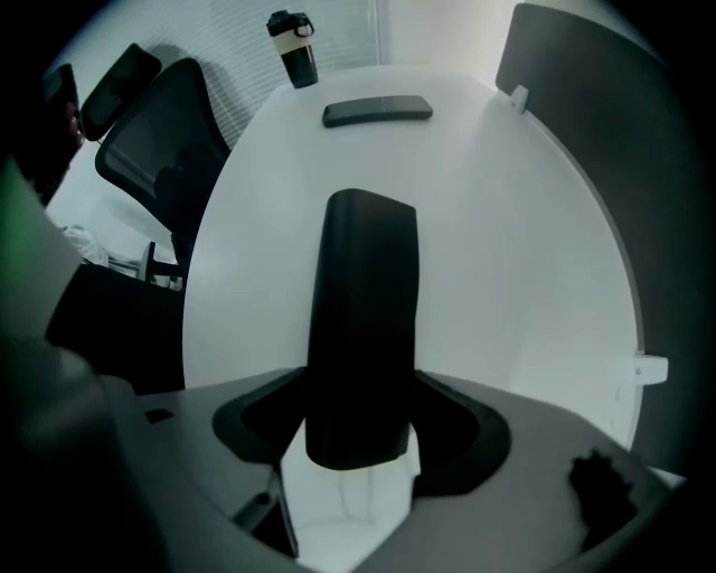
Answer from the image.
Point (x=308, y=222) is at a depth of 5in.
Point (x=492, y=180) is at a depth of 5in.
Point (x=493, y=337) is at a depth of 4in.
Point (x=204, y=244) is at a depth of 6in.
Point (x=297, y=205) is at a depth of 5in.
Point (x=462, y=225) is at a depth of 5in.
